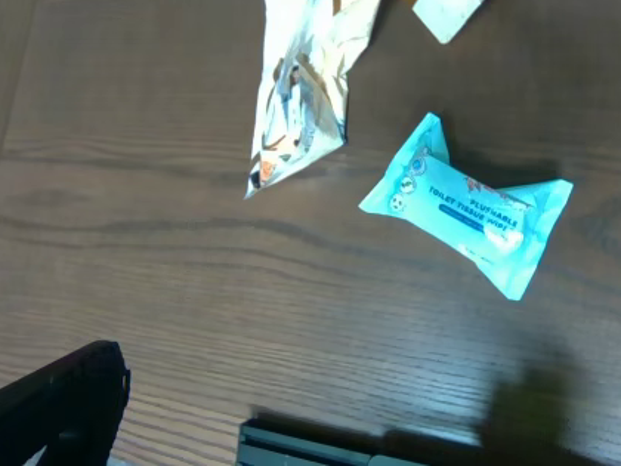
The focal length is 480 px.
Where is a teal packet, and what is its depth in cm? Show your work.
Pixel: (491, 222)
Endpoints: (396, 153), (545, 244)
Apparent size = √((545 - 396)² + (244 - 153)²) = 175 px
Physical size ≈ 11.7 cm
Depth = focal length × physical size / apparent size = 480 × 11.7 / 175 = 32.1 cm
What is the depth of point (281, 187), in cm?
40.8
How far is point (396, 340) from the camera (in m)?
0.36
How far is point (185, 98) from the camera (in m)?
0.46
